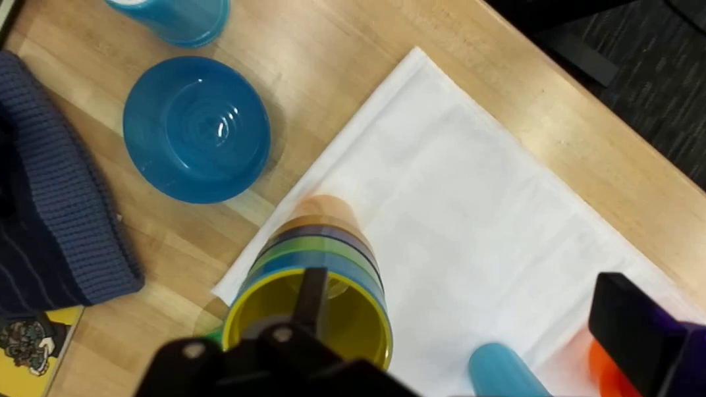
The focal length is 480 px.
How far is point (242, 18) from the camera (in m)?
0.417
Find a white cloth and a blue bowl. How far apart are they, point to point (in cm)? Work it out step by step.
White cloth: pixel (495, 247), depth ≈ 49.0 cm
Blue bowl: pixel (197, 132), depth ≈ 44.6 cm
Difference across the image ≈ 30.6 cm
Depth difference = 49.0 - 44.6 = 4.4 cm
Total distance = sqrt(difference across the image^2 + depth difference^2) = sqrt(30.6^2 + 4.4^2) = 30.9 cm
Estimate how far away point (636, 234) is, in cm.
49.5
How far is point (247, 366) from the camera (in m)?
0.110
